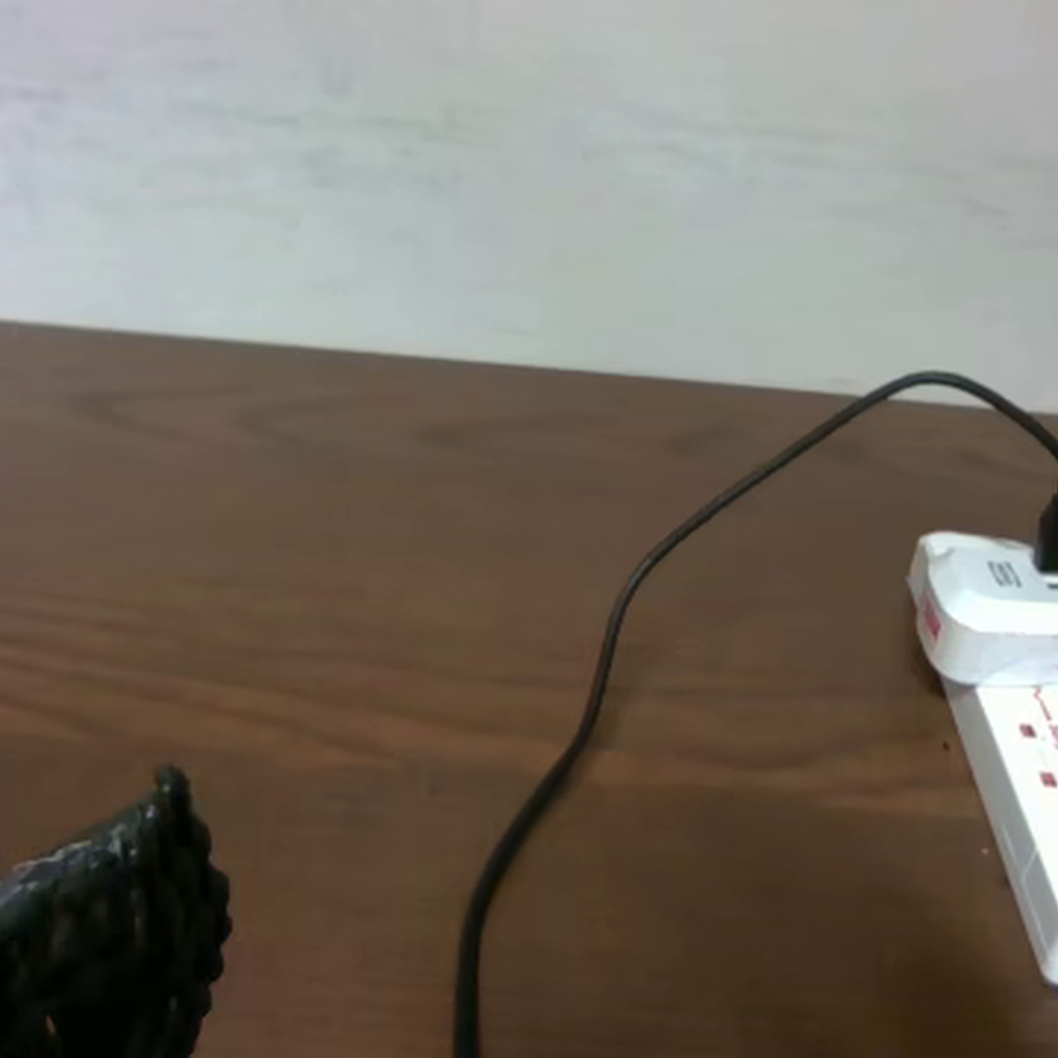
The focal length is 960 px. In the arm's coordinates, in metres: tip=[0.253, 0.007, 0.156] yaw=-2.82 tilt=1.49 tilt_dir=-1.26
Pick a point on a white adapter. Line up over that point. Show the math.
White adapter: pixel (1018, 630)
Going straight down, the gripper lands: below the picture
Gap right in the picture ≈ 0.126 m
Gap up in the picture ≈ 0.201 m
Picture right, in the arm's axes = (cos(yaw), sin(yaw)) = (cos(-2.82), sin(-2.82)) = (-0.949, -0.316)
Picture up, in the arm's axes = (-sin(yaw), cos(yaw)) = (0.316, -0.949)
Move = gap right * picture right + gap up * picture up = 0.126 * (-0.949, -0.316) + 0.201 * (0.316, -0.949) = (-0.056, -0.231) m
Target = tip + move = (0.253, 0.007) + (-0.056, -0.231) = (0.197, -0.224) m
Length of the move = sqrt((-0.056)^2 + (-0.231)^2) = 0.238 m
Lined up before moving (within 0.02 m)? 0.238 >= 0.02, so no
